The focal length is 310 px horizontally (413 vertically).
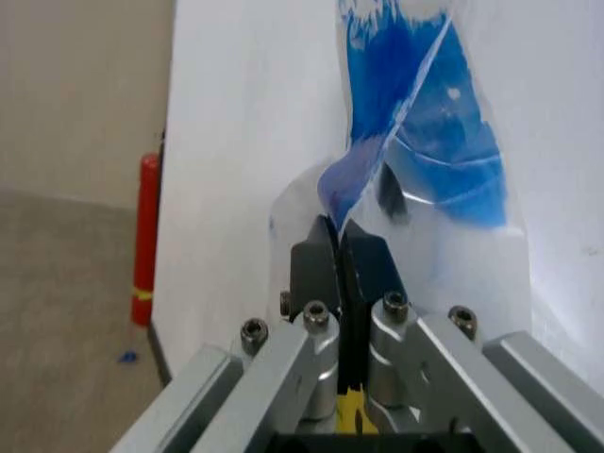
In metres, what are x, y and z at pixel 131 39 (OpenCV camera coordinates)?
(-0.942, -0.802, 1.707)

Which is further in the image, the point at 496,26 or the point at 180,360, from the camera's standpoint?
the point at 180,360

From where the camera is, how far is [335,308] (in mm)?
92

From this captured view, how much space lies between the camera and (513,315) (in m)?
0.204

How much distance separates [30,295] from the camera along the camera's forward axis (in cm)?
100.3

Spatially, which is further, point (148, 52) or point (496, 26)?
point (148, 52)

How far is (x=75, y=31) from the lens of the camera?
63.09 inches

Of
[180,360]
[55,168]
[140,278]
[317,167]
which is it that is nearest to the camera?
[317,167]

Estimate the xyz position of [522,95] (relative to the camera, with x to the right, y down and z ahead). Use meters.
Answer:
(0.155, -0.069, 0.210)

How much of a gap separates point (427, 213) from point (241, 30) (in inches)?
17.01

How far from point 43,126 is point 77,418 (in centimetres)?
149.9

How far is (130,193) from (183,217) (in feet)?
4.562

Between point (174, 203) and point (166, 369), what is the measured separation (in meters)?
0.348

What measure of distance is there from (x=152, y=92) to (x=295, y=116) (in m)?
1.726

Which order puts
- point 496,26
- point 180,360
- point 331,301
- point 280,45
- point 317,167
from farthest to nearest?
point 180,360 → point 280,45 → point 317,167 → point 496,26 → point 331,301

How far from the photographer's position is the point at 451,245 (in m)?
0.226

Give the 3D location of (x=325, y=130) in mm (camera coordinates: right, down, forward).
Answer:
(31, -88, 364)

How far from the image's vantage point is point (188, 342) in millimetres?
715

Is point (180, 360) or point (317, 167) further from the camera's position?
point (180, 360)

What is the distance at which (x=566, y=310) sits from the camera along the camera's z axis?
7.47 inches

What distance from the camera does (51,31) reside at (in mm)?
1565

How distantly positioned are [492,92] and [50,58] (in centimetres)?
208.1

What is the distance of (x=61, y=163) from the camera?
5.662 feet
